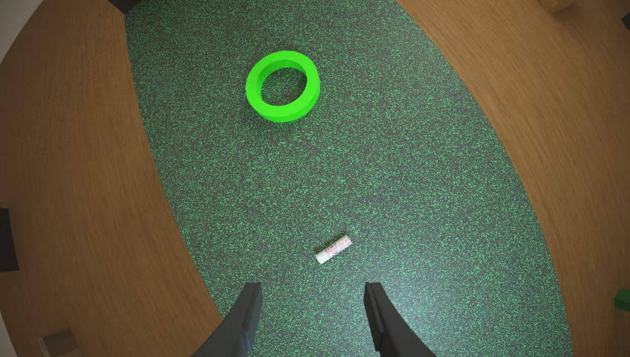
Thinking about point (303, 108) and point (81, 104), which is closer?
point (303, 108)

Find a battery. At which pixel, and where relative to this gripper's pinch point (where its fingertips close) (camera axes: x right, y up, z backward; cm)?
(333, 249), offset (2.5, -3.1, -20.8)

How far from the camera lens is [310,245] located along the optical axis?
14.19 inches

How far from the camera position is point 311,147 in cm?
37.6

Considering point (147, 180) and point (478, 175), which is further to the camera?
point (147, 180)

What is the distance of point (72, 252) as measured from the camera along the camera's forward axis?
1236 millimetres

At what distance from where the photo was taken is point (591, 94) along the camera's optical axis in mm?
930

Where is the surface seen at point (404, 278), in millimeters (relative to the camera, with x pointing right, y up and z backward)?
(122, -137, -339)

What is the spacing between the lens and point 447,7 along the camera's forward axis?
1.097 metres

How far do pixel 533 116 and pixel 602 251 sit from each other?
881 mm

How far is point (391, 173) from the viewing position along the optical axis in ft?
1.174

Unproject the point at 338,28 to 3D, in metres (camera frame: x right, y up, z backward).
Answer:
(0.038, 0.244, -0.394)

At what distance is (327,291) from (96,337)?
1.894 m

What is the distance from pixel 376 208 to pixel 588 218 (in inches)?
56.67

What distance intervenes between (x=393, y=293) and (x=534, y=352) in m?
0.311

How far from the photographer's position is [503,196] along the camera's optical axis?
0.331 metres

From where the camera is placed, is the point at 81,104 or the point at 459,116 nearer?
the point at 459,116

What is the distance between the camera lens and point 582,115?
933mm
